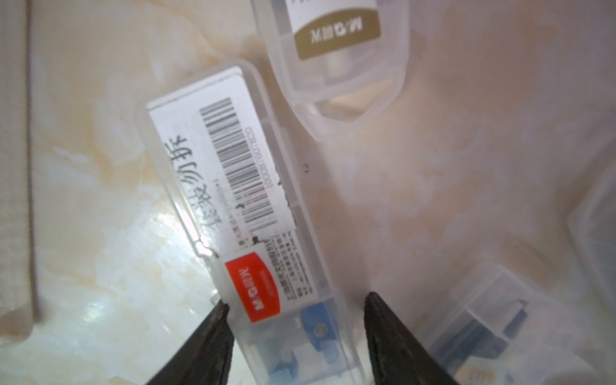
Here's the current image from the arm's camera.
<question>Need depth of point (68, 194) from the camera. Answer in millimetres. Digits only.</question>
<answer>86</answer>
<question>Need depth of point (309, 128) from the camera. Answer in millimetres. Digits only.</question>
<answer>85</answer>
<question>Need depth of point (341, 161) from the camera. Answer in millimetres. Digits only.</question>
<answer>87</answer>
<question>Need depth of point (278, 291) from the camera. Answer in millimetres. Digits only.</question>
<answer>78</answer>
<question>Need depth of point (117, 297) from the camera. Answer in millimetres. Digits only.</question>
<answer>94</answer>
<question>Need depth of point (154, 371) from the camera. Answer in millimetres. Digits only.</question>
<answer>101</answer>
